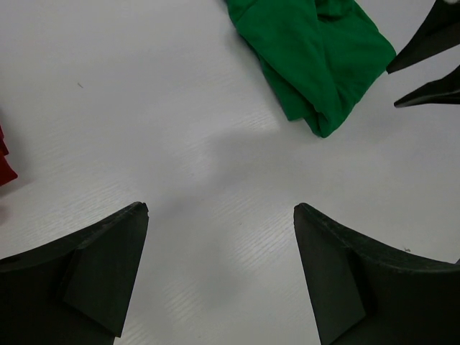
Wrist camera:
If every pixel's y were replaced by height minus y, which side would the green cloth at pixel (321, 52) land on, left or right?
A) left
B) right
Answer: B
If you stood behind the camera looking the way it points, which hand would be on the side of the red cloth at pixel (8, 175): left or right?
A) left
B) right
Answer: A
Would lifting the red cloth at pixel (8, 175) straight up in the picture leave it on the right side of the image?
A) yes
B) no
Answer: B
